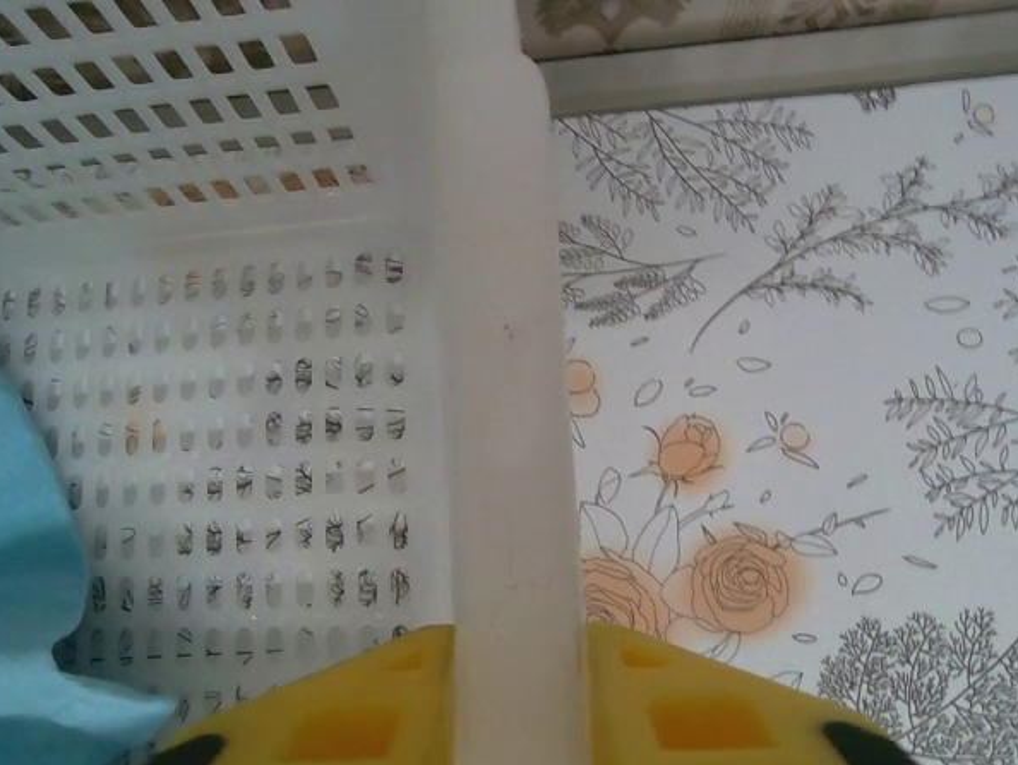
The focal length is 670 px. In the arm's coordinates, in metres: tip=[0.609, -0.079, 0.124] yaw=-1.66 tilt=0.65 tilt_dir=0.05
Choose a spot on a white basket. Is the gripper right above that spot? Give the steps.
White basket: at (266, 429)
Where the gripper would land: (522, 657)
Error right in the image ≈ -0.087 m
Error up in the image ≈ 0.050 m
Image right, in the arm's axes = (cos(yaw), sin(yaw)) = (cos(-1.66), sin(-1.66)) = (-0.089, -0.996)
Image up, in the arm's axes = (-sin(yaw), cos(yaw)) = (0.996, -0.089)
Move = error right · image right + error up · image up = -0.087 · (-0.089, -0.996) + 0.050 · (0.996, -0.089) = (0.058, 0.082) m
Target = tip + move = (0.609, -0.079) + (0.058, 0.082) = (0.667, 0.003) m
Distance to move = √(0.058² + 0.082²) = 0.100 m
Lined up (within 0.02 m)? 0.100 ≥ 0.02, so no
